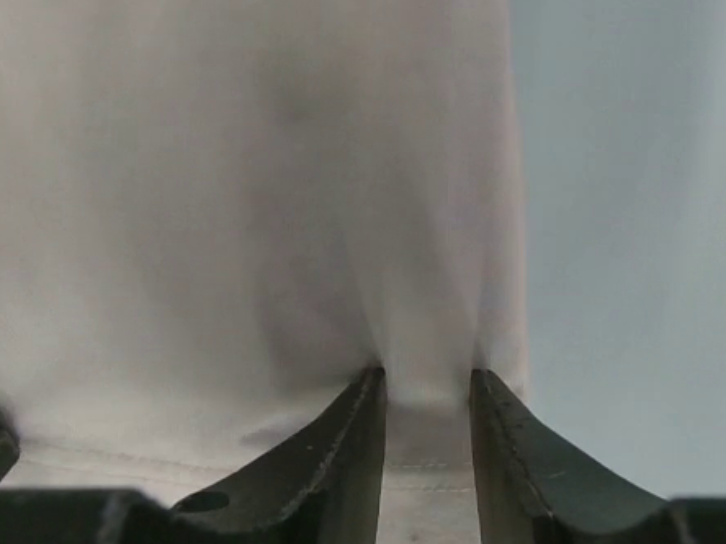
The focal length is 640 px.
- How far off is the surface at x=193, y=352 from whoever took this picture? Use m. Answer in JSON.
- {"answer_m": 0.150}
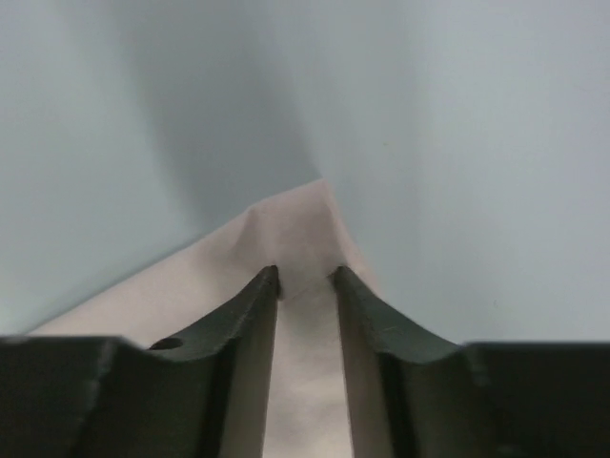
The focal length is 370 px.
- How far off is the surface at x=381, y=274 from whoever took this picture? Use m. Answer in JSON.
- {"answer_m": 0.156}
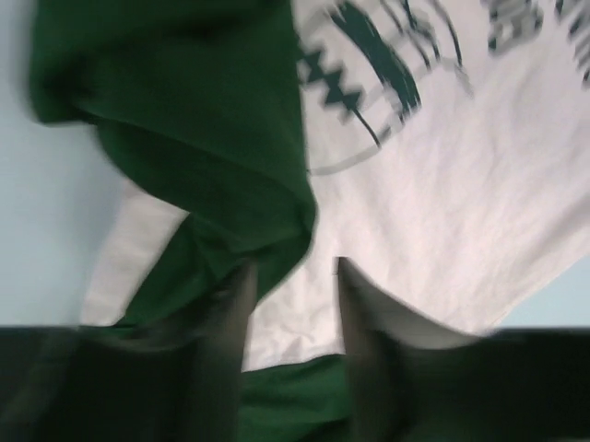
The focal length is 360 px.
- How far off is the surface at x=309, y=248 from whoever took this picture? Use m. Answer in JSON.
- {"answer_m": 0.250}
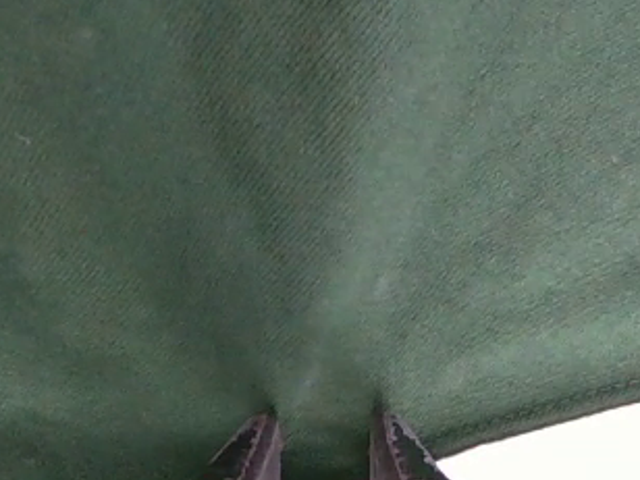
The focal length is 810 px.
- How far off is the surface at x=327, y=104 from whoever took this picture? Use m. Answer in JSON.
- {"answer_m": 0.123}
